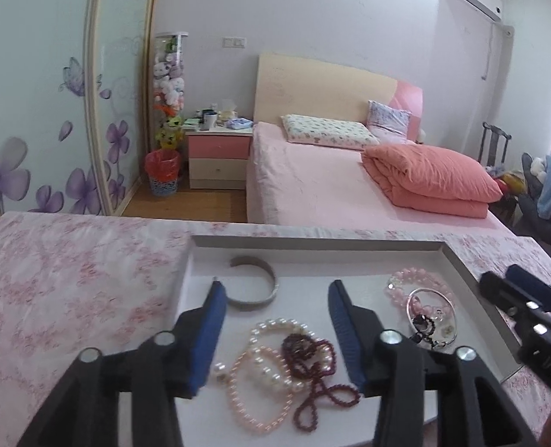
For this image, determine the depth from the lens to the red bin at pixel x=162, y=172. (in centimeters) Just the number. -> 169.8
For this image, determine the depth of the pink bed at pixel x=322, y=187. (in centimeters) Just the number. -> 118.7
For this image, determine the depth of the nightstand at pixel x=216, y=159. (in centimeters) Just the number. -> 182.6
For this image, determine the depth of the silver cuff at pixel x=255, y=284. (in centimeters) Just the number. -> 26.2
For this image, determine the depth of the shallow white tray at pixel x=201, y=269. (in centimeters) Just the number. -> 26.6
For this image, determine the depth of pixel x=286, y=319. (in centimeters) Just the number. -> 22.9
